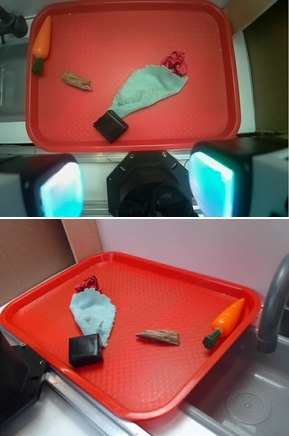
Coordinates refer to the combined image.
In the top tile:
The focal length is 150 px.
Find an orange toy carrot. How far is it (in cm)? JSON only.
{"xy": [41, 39], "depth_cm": 27.4}
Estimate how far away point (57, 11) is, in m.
0.288
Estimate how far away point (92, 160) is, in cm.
27.7
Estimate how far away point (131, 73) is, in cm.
28.9
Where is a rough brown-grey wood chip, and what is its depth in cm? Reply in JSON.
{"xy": [76, 81], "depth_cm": 27.1}
